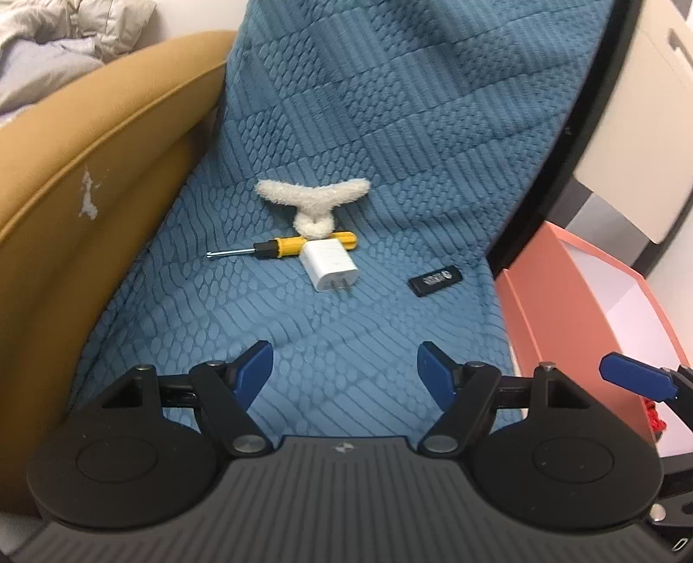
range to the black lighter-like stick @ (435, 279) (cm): 36.6
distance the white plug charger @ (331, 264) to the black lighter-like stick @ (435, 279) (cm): 13.4
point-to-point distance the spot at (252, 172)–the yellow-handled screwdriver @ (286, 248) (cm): 8.9
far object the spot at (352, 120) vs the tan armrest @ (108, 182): spot at (352, 120)
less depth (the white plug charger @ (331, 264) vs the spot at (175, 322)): spot at (175, 322)
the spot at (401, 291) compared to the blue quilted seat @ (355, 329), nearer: blue quilted seat @ (355, 329)
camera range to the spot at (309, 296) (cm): 29.8
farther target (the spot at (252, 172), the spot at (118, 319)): spot at (252, 172)
